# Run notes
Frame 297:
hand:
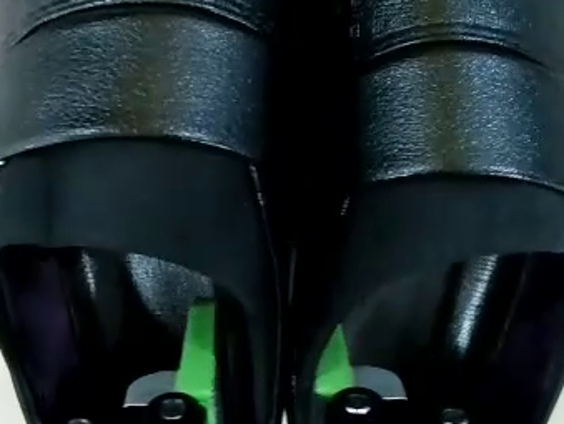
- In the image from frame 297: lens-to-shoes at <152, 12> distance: 10 centimetres
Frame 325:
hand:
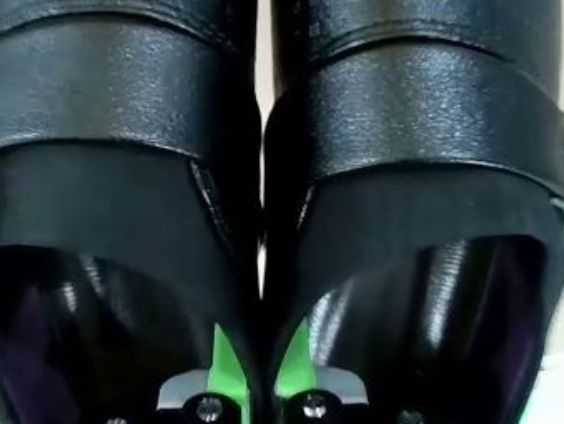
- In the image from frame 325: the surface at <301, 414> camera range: 11 centimetres
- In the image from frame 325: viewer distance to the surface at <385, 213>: 10 centimetres
